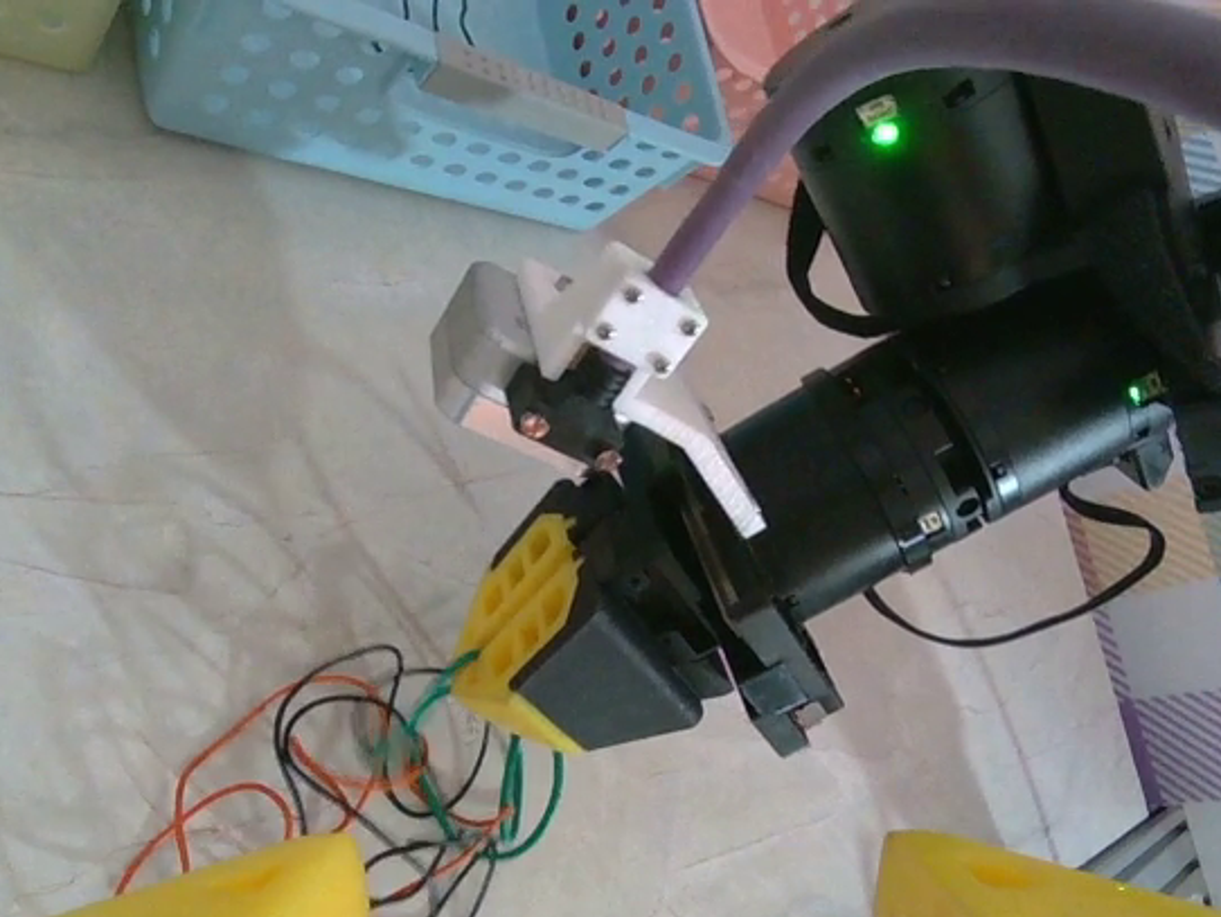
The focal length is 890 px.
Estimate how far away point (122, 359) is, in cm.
26.0
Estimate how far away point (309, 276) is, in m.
0.308
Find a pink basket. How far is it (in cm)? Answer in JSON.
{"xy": [753, 32], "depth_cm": 56.7}
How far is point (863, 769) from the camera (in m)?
0.448
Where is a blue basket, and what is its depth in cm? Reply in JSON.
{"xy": [323, 84], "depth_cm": 27.0}
